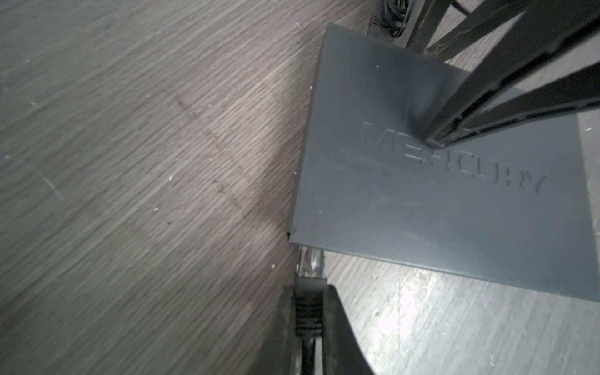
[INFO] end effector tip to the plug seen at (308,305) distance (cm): 1.0
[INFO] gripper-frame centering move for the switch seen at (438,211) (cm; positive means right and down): (6.4, -2.9)
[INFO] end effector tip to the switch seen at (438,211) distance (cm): 7.4
